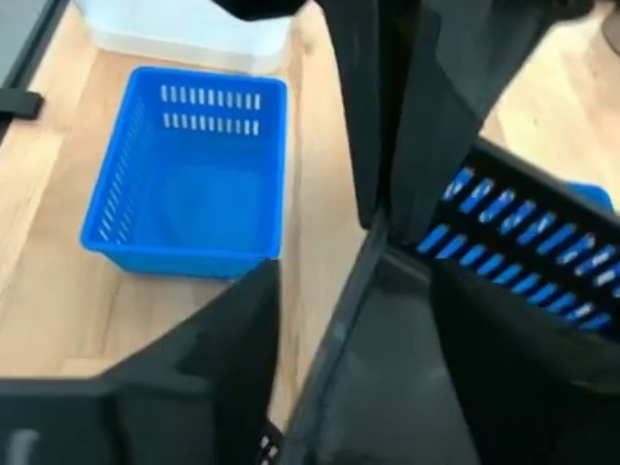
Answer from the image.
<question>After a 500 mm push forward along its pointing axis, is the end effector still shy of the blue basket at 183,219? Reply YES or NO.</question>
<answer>NO.</answer>
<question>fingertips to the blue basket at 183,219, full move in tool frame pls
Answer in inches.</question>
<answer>left: 3.9, down: 3.2 and forward: 8.7</answer>
